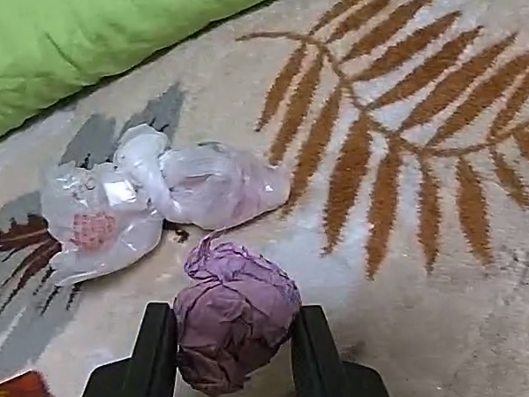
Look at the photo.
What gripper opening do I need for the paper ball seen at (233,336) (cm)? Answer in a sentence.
The true width of the paper ball seen at (233,336) is 2.5cm.

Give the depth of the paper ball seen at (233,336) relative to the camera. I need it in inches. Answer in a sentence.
The paper ball seen at (233,336) is at a depth of 4.4in.

